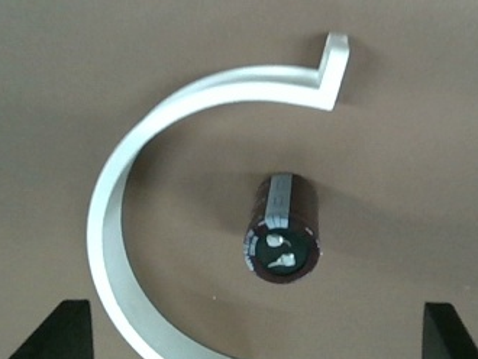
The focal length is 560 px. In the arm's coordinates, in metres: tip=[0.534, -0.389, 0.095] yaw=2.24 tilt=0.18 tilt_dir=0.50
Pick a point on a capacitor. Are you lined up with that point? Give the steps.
Capacitor: pixel (280, 245)
Going straight down, the gripper lands at: (269, 248)
Offset right in the picture ≈ 0.003 m
Offset up in the picture ≈ 0.001 m
Picture right, in the arm's axes = (cos(yaw), sin(yaw)) = (cos(2.24), sin(2.24)) = (-0.620, 0.784)
Picture up, in the arm's axes = (-sin(yaw), cos(yaw)) = (-0.784, -0.620)
Move = offset right × picture right + offset up × picture up = 0.003 × (-0.620, 0.784) + 0.001 × (-0.784, -0.620) = (-0.003, 0.002) m
New position = tip + move = (0.534, -0.389) + (-0.003, 0.002) = (0.531, -0.387) m
Distance to move = √((-0.003)² + 0.002²) = 0.004 m
Lined up (within 0.02 m)? 0.004 < 0.02, so yes
